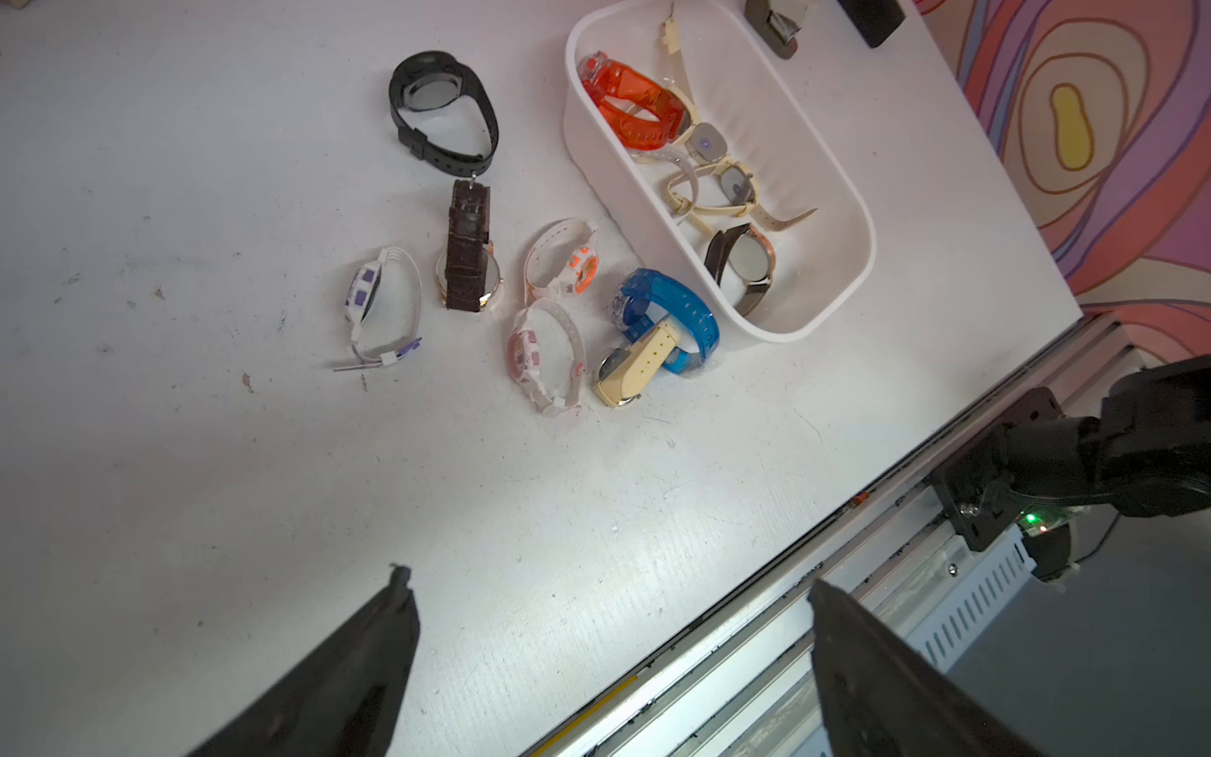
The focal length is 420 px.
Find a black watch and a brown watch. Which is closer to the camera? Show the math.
Black watch: at (446, 105), depth ≈ 29.8 cm
Brown watch: at (468, 250), depth ≈ 23.2 cm
Comparison: 23.2 < 29.8
Answer: brown watch
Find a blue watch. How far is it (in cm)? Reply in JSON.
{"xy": [676, 307], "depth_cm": 25.8}
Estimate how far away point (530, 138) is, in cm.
31.9
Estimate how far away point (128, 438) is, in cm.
20.9
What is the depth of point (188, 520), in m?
0.21
